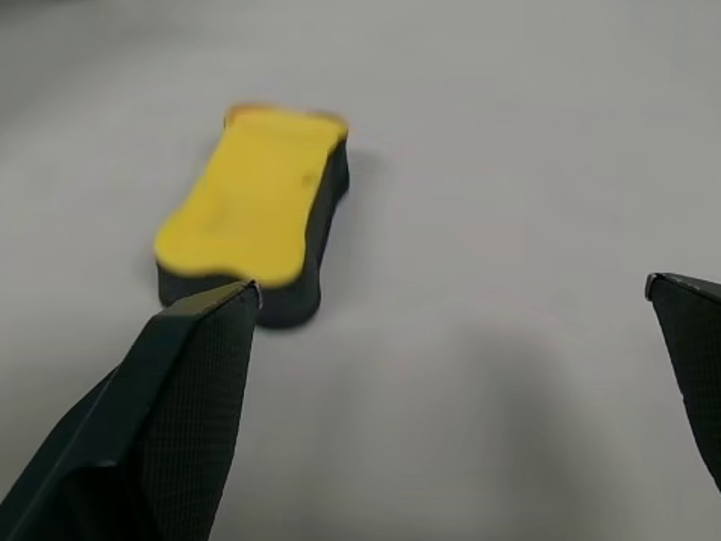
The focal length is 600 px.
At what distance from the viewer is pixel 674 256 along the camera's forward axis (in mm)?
178

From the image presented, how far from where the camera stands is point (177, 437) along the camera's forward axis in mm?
70

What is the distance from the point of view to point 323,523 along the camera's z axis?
4.59 inches

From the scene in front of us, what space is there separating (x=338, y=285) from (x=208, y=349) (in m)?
0.088

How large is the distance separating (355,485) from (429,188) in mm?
105

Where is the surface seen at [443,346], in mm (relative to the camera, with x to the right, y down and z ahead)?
(21, 19, 152)

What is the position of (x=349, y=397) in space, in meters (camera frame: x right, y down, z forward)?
(-0.002, 0.029, 0.140)

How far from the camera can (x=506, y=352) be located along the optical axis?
0.151 m

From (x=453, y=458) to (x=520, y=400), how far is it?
0.023m

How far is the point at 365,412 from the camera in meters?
0.137

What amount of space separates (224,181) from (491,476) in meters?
0.102

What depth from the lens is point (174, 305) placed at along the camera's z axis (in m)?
0.088

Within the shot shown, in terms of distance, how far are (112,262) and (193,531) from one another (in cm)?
11.0

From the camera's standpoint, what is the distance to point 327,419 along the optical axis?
0.135 metres

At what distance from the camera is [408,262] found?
17.4cm

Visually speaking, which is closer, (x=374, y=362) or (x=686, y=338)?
(x=686, y=338)

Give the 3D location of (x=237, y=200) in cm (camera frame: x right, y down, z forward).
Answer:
(-3.3, -1.9, 16.0)

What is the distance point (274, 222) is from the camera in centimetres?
15.6

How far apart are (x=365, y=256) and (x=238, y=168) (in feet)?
0.144

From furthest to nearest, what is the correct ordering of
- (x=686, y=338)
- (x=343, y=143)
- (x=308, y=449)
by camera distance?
(x=343, y=143)
(x=308, y=449)
(x=686, y=338)

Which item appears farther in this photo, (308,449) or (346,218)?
(346,218)

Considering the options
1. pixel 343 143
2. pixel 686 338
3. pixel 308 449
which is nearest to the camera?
pixel 686 338

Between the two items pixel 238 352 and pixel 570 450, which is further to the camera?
pixel 570 450
